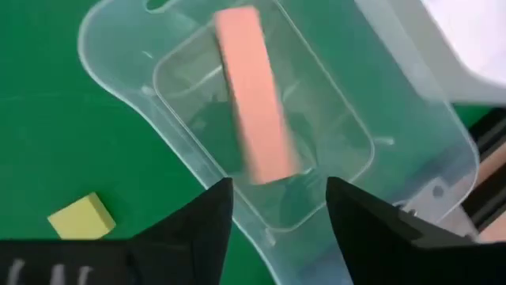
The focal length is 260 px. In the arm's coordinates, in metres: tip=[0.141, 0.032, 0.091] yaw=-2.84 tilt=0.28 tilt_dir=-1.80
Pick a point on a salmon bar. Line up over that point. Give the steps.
Salmon bar: at (254, 93)
Going straight down, the gripper lands at: (255, 158)
Error right in the image ≈ 0.000 m
Error up in the image ≈ 0.043 m
Image right, in the arm's axes = (cos(yaw), sin(yaw)) = (cos(-2.84), sin(-2.84)) = (-0.955, -0.297)
Image up, in the arm's axes = (-sin(yaw), cos(yaw)) = (0.297, -0.955)
Move = error right × image right + error up × image up = 0.000 × (-0.955, -0.297) + 0.043 × (0.297, -0.955) = (0.013, -0.041) m
Target = tip + move = (0.141, 0.032) + (0.013, -0.041) = (0.154, -0.009) m
Distance to move = √(0.013² + (-0.041)²) = 0.043 m
Lined up before moving (within 0.02 m)? 0.043 ≥ 0.02, so no
